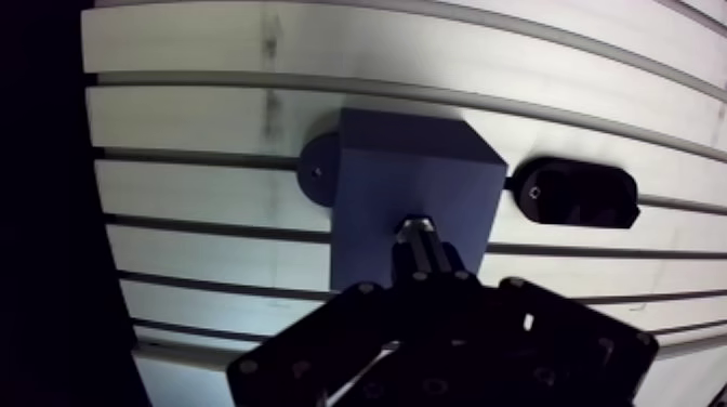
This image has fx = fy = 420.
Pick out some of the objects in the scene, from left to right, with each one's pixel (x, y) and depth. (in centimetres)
dark blue round part: [318, 161]; 23.7 cm
dark blue box: [394, 167]; 17.4 cm
black oval plastic part: [545, 189]; 24.7 cm

